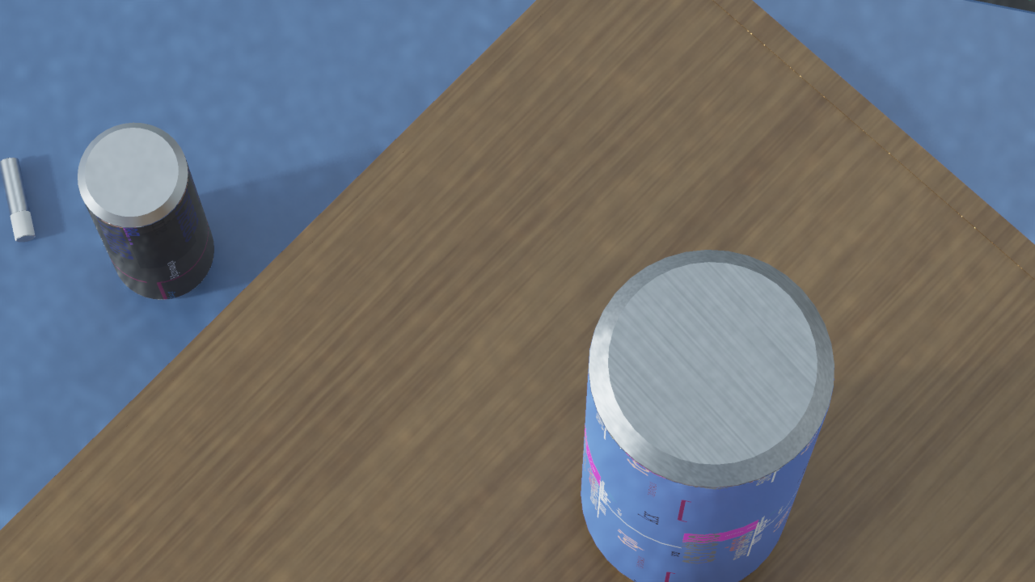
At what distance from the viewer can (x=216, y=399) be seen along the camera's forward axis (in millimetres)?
798

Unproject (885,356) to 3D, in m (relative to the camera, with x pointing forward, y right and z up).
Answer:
(0.800, 0.095, -0.017)

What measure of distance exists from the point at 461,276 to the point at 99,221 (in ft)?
2.31

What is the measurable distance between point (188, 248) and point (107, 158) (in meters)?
0.08

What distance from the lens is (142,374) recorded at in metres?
1.59

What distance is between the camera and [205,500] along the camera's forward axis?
2.593 feet

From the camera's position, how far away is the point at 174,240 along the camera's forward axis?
4.960 ft

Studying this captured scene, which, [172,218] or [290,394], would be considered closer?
[290,394]

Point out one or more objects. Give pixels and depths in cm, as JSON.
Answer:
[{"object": "can", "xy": [146, 210], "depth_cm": 147.1}]

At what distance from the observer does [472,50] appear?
5.365 feet

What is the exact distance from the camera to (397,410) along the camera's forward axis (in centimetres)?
79.7

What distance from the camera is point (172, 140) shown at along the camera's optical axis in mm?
1484

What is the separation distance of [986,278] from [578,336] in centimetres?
10.8

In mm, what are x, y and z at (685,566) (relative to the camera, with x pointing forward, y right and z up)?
(742, 40, -66)

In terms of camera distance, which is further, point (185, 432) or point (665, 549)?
point (185, 432)

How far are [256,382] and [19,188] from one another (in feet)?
2.73

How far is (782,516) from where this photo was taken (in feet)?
2.40

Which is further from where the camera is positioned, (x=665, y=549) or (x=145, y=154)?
(x=145, y=154)
